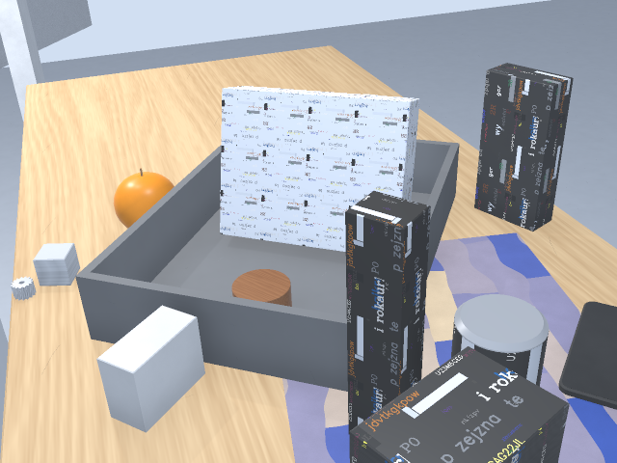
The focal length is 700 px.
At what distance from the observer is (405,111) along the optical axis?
724 mm

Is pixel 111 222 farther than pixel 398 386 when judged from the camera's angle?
Yes

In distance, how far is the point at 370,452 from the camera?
1.139 ft

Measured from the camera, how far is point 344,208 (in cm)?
77.0

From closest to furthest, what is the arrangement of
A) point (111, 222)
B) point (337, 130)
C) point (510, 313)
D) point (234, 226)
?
point (510, 313) < point (337, 130) < point (234, 226) < point (111, 222)

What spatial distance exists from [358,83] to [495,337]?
94.4cm

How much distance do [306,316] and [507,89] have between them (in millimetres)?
387

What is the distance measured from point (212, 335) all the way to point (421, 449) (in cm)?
32.7

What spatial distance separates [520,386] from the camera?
14.87 inches

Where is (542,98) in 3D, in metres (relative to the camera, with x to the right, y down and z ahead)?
(0.256, -0.145, 0.765)

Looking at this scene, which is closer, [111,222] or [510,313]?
[510,313]

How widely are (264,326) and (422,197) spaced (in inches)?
15.28

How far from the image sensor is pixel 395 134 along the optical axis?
73.3cm

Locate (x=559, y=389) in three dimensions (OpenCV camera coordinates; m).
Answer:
(0.217, 0.137, 0.604)

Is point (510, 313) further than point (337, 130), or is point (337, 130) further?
point (337, 130)

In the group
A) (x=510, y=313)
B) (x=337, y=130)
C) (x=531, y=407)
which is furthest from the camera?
(x=337, y=130)

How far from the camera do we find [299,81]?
1.378 m

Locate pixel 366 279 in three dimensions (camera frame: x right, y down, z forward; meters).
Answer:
(0.040, 0.033, 0.482)

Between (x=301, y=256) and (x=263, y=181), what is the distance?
9.6 centimetres

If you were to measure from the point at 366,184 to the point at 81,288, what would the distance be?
31.2 centimetres

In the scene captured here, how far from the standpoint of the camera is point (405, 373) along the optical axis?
514mm

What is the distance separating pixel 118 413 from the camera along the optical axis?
1.936ft

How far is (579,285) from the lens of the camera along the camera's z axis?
74.2 centimetres
